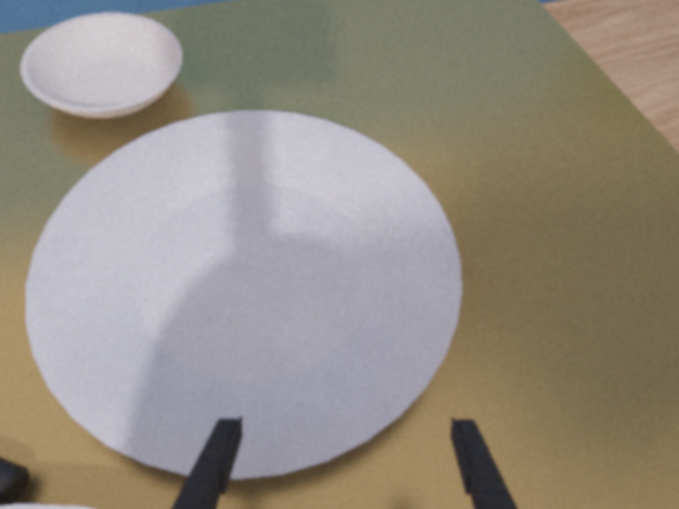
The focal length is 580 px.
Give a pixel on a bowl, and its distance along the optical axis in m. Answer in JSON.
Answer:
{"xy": [103, 64], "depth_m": 0.338}

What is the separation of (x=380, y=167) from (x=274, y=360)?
0.369ft

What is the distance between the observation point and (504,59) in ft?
1.218

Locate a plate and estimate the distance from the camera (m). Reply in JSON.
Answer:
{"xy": [243, 291], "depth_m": 0.262}

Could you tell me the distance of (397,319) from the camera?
9.90 inches

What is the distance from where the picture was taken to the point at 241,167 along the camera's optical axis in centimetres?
29.7

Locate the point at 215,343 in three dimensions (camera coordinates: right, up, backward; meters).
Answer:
(-0.052, -0.038, -0.248)

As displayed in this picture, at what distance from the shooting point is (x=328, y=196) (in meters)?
0.293

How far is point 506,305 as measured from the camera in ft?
0.887

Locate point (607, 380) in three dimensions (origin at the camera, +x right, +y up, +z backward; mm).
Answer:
(119, -56, -252)

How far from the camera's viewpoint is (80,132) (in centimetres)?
31.4

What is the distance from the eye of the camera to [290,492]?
8.71 inches

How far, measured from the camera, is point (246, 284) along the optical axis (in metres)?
0.264
